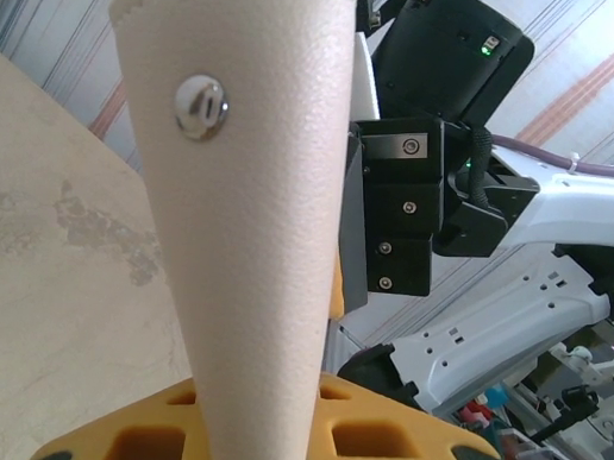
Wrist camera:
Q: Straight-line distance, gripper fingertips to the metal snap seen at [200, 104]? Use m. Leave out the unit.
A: 0.067
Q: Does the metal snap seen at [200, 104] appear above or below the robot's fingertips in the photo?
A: above
